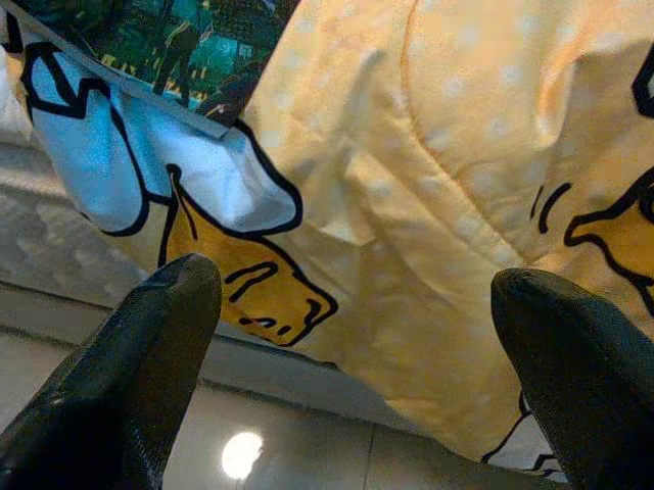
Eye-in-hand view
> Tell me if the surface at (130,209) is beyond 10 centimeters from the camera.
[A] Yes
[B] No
A
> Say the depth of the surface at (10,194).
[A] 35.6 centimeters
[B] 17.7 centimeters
A
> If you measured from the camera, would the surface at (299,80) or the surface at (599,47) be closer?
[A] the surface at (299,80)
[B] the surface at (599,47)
B
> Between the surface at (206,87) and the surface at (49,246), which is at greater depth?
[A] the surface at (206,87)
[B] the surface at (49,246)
B
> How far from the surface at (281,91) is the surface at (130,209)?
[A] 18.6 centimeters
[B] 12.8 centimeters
B
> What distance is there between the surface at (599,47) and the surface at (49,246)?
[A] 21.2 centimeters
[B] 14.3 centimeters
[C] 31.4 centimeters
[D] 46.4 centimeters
D
